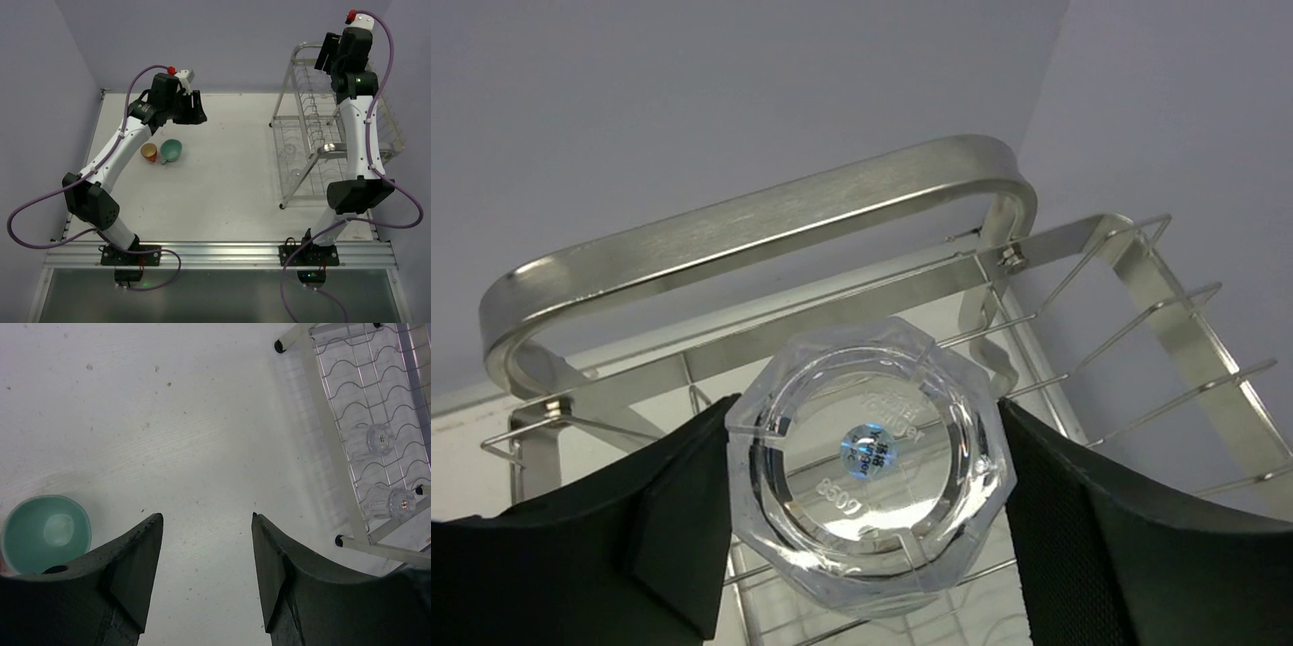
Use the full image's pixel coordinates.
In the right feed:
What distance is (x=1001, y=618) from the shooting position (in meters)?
0.441

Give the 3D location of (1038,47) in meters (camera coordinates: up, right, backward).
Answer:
(0.239, 0.140, -0.441)

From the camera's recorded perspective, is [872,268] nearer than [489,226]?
No

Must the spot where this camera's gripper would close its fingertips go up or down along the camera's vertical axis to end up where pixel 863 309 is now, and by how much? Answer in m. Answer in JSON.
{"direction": "up", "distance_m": 0.027}

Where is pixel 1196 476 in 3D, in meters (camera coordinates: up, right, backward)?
(-0.118, 0.263, -0.425)

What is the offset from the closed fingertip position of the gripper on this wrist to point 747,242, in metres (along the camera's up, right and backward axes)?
(0.044, -0.036, -0.007)

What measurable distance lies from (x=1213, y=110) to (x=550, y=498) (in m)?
0.383

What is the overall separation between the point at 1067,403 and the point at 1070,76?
1.059ft

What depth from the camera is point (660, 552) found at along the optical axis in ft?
0.295

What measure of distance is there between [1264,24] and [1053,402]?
37.8 cm

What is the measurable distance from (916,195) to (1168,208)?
0.964 ft

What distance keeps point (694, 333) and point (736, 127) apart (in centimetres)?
26.7

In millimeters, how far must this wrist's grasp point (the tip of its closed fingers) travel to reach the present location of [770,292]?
491

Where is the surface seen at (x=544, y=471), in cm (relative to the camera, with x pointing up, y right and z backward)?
(-5.0, -11.6, -18.5)

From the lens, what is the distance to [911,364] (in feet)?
0.437

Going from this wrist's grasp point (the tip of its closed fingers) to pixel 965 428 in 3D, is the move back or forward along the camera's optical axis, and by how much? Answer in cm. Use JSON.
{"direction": "back", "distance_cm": 2.2}

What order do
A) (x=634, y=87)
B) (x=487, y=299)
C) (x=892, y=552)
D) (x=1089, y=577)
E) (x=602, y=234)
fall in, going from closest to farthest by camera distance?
(x=1089, y=577), (x=892, y=552), (x=487, y=299), (x=634, y=87), (x=602, y=234)

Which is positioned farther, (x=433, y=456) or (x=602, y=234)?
(x=433, y=456)

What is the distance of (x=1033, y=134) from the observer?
20.27 inches

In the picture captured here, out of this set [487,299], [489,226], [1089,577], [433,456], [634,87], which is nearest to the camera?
[1089,577]

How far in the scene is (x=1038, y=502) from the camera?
4.34 inches

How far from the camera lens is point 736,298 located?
60.9cm

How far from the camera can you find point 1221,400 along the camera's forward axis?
17.7 centimetres

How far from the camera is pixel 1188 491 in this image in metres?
0.439

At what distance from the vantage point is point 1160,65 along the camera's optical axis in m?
0.345

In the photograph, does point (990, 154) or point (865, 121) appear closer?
point (990, 154)

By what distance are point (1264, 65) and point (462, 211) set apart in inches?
20.96
